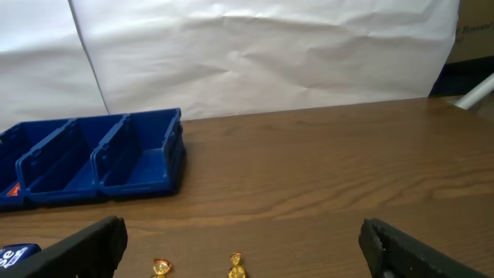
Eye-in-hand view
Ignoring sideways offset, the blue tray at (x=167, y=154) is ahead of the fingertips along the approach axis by 22.8 cm.
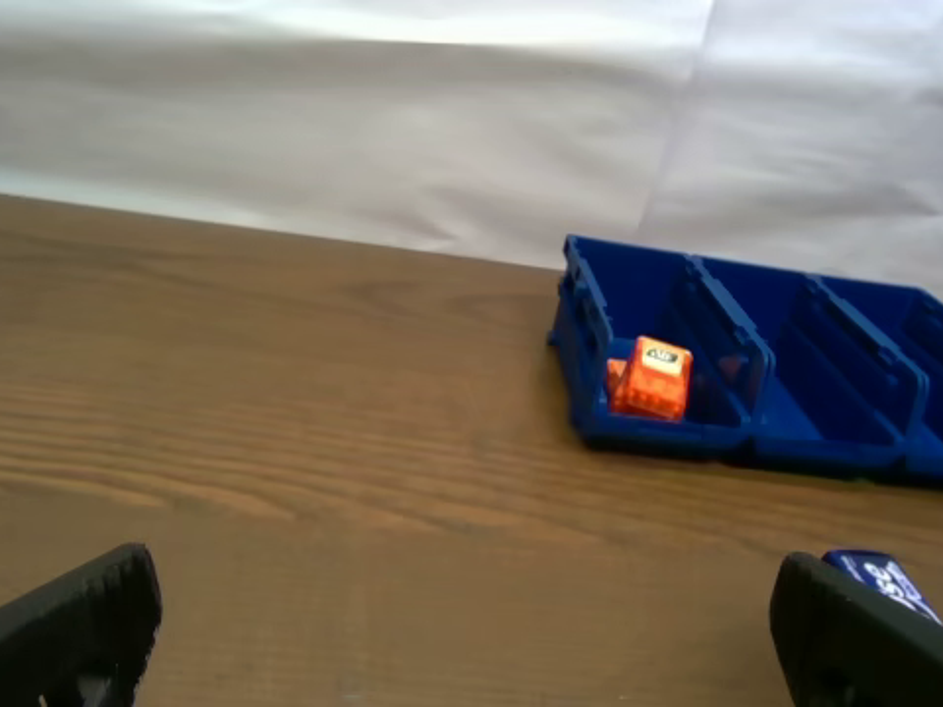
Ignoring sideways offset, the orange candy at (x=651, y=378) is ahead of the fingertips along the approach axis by 28.2 cm.
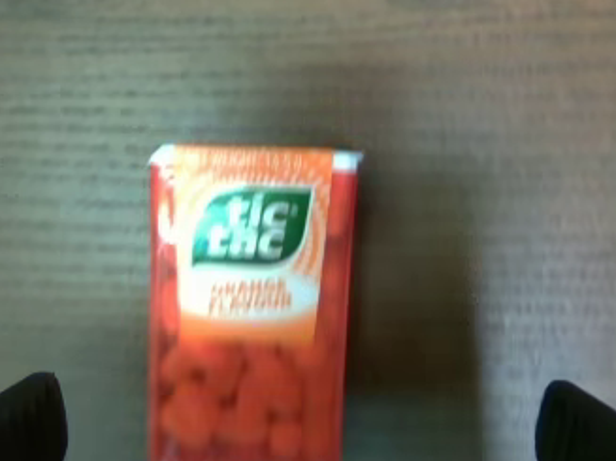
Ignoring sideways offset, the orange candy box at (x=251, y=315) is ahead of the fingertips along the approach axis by 1.8 cm.
